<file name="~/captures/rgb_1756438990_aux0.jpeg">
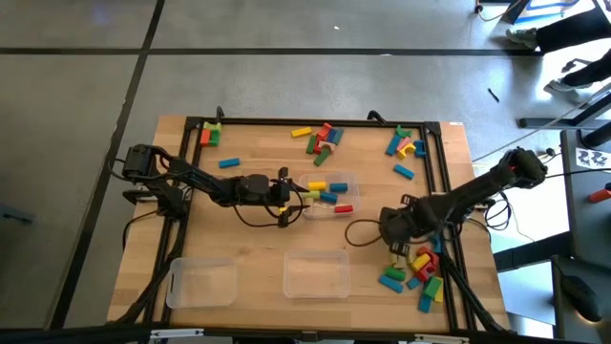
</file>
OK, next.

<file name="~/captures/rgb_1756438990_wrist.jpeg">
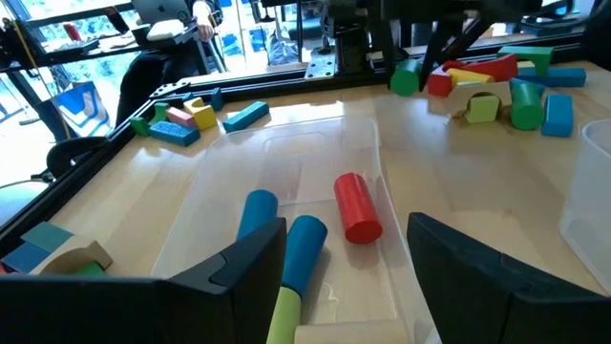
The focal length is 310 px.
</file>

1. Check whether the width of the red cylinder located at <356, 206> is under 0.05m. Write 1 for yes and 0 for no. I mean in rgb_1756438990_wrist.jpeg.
1
